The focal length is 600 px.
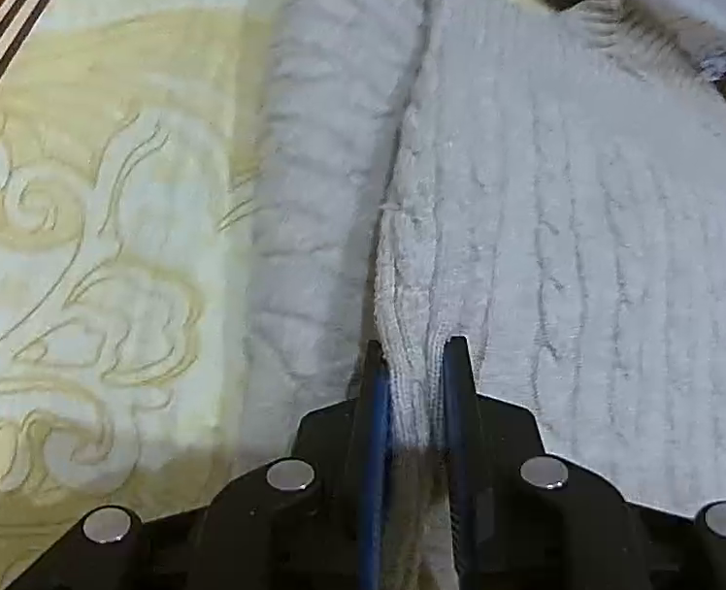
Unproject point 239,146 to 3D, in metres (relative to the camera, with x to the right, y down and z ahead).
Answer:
(-0.034, -0.040, 0.158)

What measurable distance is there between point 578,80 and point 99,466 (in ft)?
0.692

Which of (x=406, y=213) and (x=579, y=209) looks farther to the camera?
(x=579, y=209)

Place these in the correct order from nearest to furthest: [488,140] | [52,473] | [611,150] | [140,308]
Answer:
[52,473], [140,308], [488,140], [611,150]

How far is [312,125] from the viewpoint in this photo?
0.490ft

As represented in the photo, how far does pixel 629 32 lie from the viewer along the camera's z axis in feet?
0.800

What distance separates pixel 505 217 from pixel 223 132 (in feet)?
0.266

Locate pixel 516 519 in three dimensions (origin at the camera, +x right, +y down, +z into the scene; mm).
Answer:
(20, 31, 77)

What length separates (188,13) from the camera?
16.5cm

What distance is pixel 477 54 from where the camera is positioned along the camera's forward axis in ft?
0.603

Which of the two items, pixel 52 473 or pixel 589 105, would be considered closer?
pixel 52 473

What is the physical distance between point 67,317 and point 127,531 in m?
0.067

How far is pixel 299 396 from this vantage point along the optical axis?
13.4 cm

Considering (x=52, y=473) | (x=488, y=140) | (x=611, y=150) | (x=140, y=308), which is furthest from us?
(x=611, y=150)

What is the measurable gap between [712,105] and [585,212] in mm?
181

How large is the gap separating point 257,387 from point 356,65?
0.300 feet

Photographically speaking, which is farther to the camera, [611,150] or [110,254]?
[611,150]

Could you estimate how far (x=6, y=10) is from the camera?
136 millimetres

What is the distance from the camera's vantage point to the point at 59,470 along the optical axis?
0.111 meters

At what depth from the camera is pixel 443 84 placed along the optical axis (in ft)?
0.556

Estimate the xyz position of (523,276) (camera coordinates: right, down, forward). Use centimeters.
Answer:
(4.3, -0.5, 15.8)

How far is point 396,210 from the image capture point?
0.467 feet

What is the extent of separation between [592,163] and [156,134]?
5.60 inches
